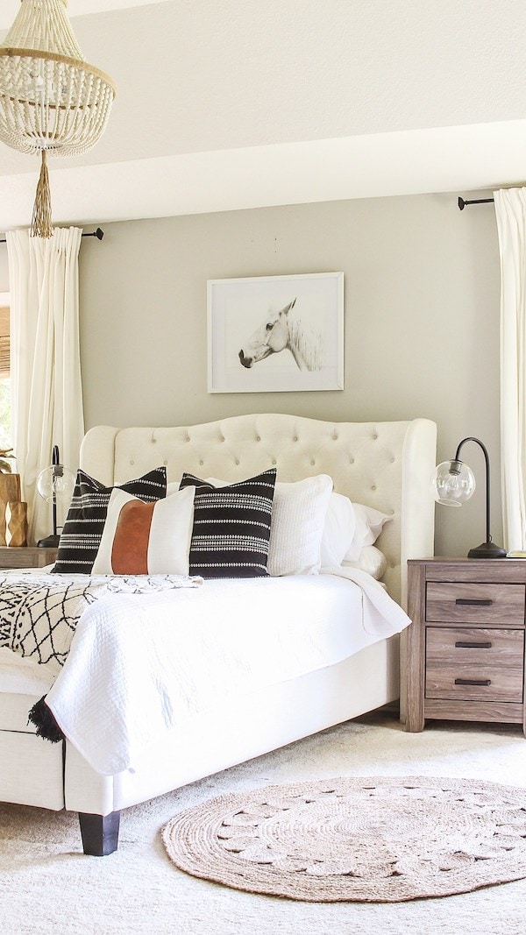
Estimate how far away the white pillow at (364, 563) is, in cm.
397.5
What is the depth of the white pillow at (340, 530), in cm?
388.7
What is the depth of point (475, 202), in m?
4.266
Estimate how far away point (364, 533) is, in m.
4.033
